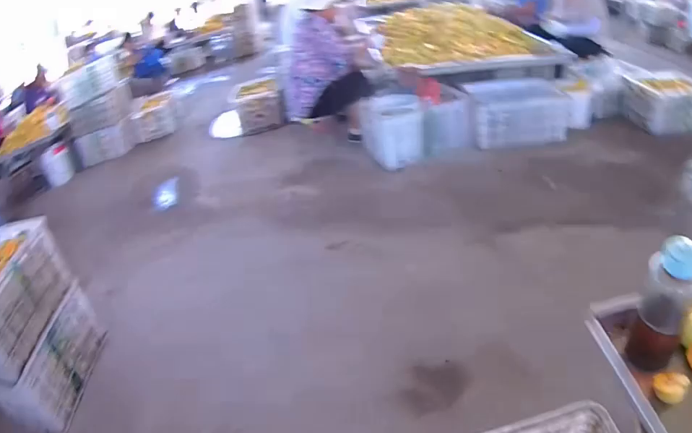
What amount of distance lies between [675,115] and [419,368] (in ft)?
7.206

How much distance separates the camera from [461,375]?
45.89 inches

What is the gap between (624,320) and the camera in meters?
0.674

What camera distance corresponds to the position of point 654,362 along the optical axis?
61.9 cm

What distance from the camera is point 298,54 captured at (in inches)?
105.44

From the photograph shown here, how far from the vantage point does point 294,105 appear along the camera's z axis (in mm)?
2743

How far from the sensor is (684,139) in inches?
79.26

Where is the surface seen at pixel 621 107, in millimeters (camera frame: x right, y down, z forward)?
(1723, -732, 2377)

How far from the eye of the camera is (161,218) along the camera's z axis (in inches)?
89.16

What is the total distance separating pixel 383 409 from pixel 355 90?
1.899 metres

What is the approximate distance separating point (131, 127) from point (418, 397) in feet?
9.622

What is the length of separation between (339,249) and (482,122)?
110.7 cm

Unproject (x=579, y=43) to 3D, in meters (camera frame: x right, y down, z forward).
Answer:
(1.558, -1.239, 2.613)

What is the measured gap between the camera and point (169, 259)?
185.5cm

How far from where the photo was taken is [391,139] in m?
2.232

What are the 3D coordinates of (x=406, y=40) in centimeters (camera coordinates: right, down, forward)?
(34.8, -113.9, 270.8)
